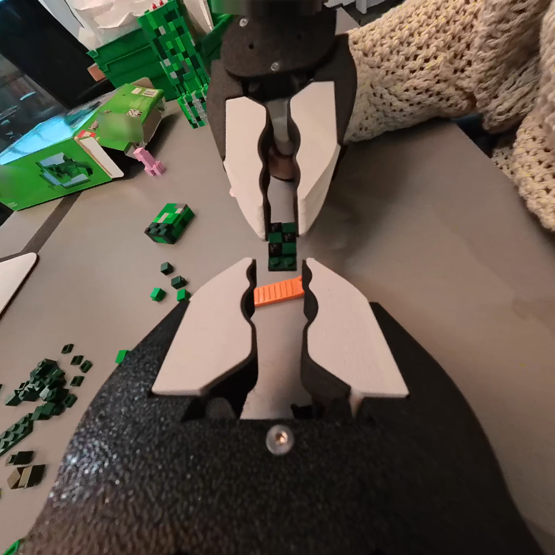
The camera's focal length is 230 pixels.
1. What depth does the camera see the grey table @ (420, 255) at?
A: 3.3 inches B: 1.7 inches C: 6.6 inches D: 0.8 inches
C: 6.6 inches
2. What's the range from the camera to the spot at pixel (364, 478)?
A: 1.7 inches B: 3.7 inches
A: 1.7 inches
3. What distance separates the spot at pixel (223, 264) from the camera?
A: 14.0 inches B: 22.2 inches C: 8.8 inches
C: 8.8 inches
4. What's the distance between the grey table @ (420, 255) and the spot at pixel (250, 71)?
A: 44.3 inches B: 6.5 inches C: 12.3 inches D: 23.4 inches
B: 6.5 inches
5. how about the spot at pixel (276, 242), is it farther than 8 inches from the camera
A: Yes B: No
B: No
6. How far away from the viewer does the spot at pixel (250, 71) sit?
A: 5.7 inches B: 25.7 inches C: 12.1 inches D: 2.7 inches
A: 5.7 inches
